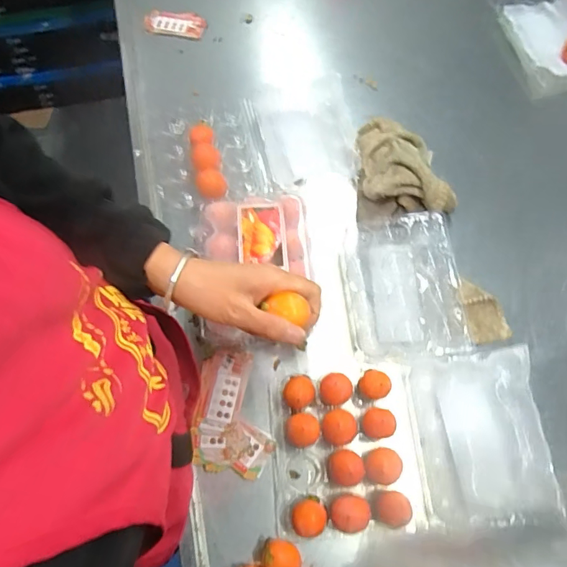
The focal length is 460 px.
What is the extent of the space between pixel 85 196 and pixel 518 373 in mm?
529

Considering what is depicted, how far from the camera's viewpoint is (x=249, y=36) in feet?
2.782

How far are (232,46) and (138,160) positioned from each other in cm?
31.3

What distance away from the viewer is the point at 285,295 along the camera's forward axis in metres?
0.410

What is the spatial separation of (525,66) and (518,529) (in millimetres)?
768

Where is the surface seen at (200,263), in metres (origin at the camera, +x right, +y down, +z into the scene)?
(-0.076, -0.018, 0.415)

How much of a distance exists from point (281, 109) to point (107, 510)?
0.687 meters

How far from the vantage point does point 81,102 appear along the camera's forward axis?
1.763 m

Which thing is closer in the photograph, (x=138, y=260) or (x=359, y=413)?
(x=138, y=260)

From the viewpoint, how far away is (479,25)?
0.865 metres

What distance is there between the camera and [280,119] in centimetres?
75.7

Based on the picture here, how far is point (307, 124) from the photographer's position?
2.465 ft

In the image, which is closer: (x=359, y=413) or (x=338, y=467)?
(x=338, y=467)

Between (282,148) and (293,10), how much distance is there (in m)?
0.348

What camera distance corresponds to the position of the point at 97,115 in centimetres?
186.6

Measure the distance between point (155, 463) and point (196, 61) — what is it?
2.393ft

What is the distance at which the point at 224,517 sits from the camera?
1.787ft

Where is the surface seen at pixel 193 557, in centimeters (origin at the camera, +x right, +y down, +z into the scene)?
(-10.3, 31.3, 52.0)

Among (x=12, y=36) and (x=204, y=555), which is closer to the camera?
(x=204, y=555)

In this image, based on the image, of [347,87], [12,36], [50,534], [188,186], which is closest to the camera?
[50,534]

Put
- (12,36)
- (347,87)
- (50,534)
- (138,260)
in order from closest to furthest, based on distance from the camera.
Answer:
1. (50,534)
2. (138,260)
3. (347,87)
4. (12,36)

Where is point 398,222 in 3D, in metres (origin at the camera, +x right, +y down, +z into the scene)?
(0.160, -0.084, 0.635)

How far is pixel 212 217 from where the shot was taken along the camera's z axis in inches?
23.13
